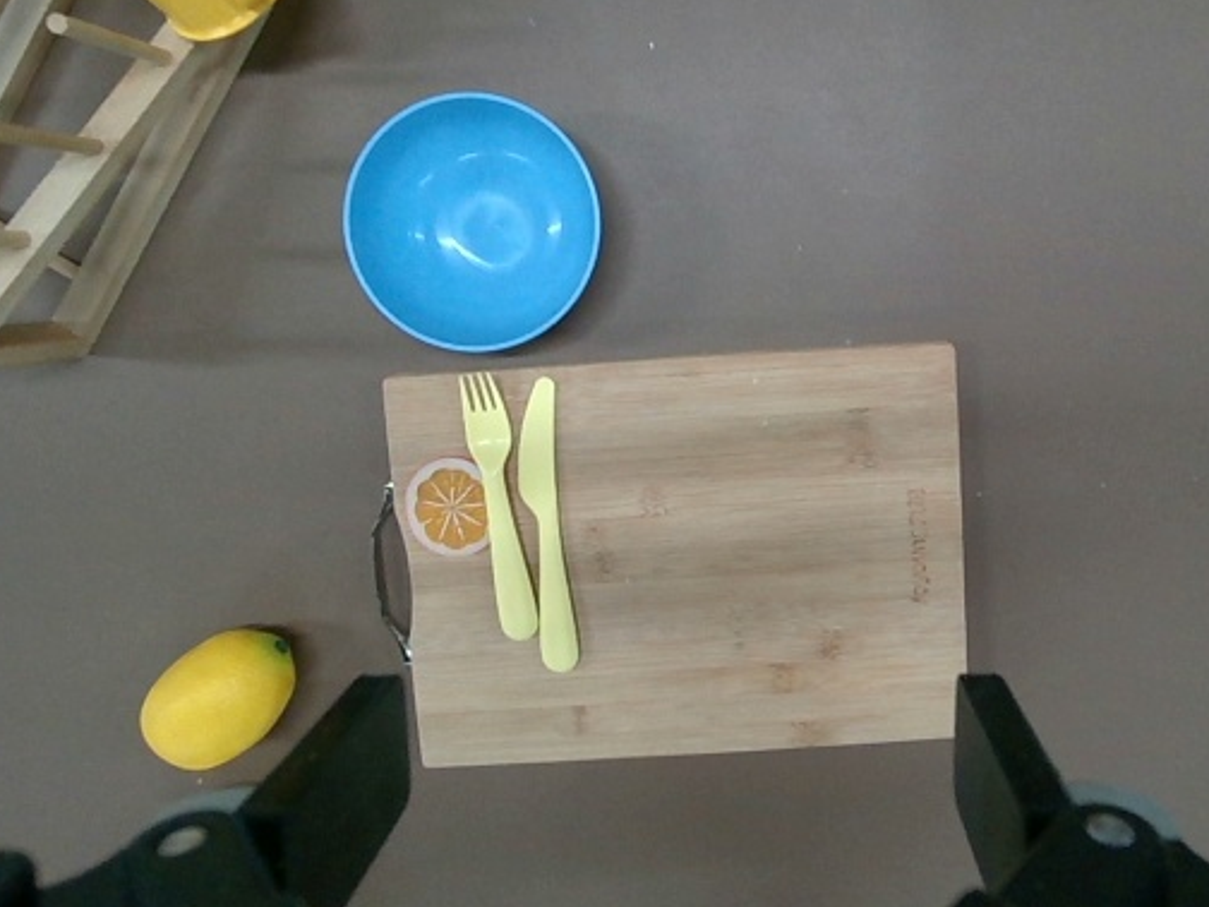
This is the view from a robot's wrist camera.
### For the sentence 'the orange seen at (442, 507) is ___ than the blue bowl seen at (471, 195)', which word would give a correct statement, bigger or smaller?
Smaller

### For a product photo, which of the orange seen at (442, 507) or the blue bowl seen at (471, 195) would need the bigger light tent?
The blue bowl

